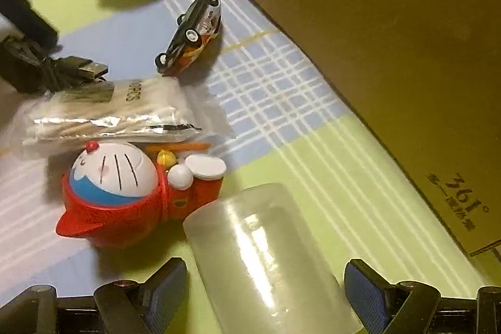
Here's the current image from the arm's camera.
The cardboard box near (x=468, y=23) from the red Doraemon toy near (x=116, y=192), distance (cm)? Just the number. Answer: 14.6
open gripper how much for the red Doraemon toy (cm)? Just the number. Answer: 3.5
